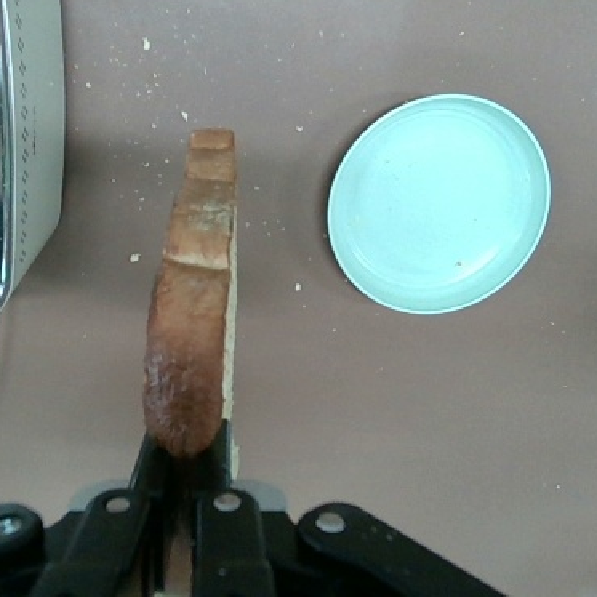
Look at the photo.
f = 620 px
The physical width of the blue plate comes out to 0.199 m.
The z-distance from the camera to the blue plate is 0.556 m.
